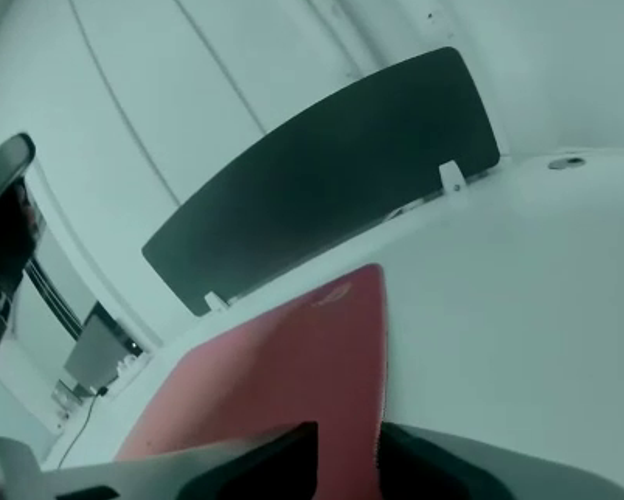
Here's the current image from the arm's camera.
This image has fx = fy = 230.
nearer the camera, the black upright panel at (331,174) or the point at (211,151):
the black upright panel at (331,174)
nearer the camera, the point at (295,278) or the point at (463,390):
the point at (463,390)
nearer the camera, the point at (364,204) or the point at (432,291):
the point at (432,291)
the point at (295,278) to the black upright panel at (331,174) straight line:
20.6 cm
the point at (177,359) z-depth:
45.1 cm
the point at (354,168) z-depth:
42.1 cm
